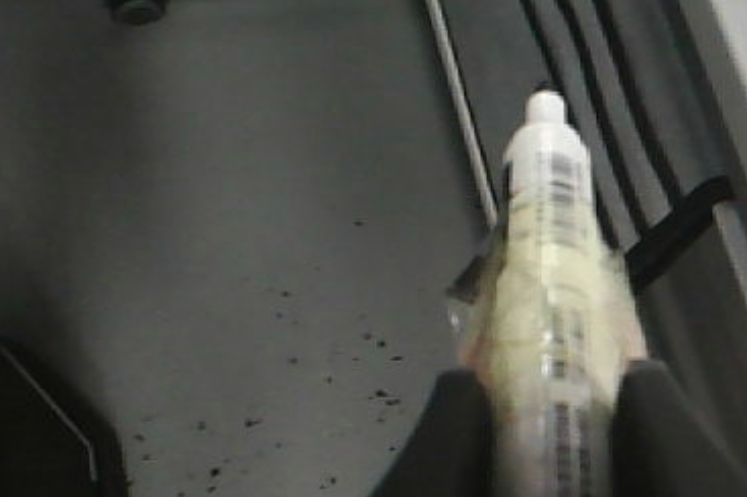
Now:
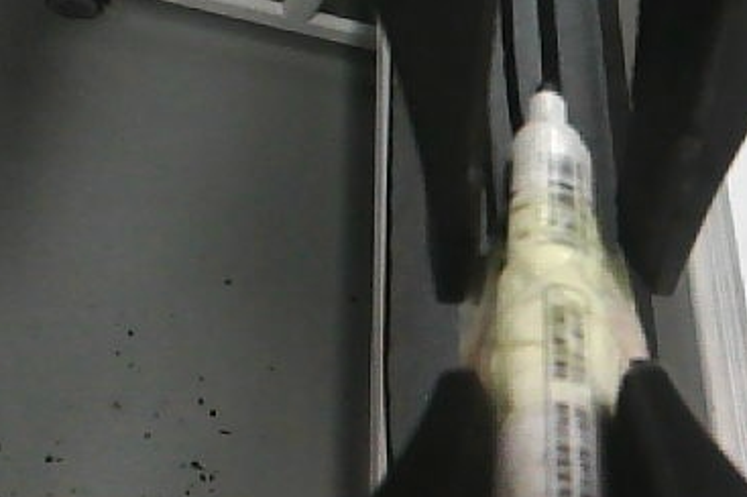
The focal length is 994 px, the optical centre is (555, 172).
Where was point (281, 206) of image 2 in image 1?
[383, 141]
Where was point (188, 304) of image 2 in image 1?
[327, 254]
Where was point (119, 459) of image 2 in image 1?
[310, 407]
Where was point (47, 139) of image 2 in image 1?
[154, 142]
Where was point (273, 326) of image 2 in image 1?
[410, 253]
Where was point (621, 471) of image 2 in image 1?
on the gripper
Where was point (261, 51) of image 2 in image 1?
[319, 2]
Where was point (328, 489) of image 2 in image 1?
hidden
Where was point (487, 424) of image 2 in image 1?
on the gripper
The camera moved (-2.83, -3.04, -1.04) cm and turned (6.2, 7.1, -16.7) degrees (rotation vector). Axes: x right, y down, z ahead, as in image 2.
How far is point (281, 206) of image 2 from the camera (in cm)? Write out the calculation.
In image 1: (383, 141)
Lens distortion: small
Corrected for the turn = (383, 141) rotated by (-6.2, -7.1, 16.7) degrees = (255, 180)
Disparity in x = 255 − 281 = -26 px
Pixels from centre = 255 − 555 = -300 px
Depth = (focal length × move right − pixels from centre × move ahead) / disparity = (994 × (-2.83) − (-300) × (-1.04)) / (-26) = (-2813.02 − 312) / (-26) = -3125.02 / (-26) = 120.2 cm
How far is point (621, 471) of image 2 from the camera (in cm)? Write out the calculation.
In image 1: it moves with the camera, so can't triangulate
Depth ≈ 9.9 cm
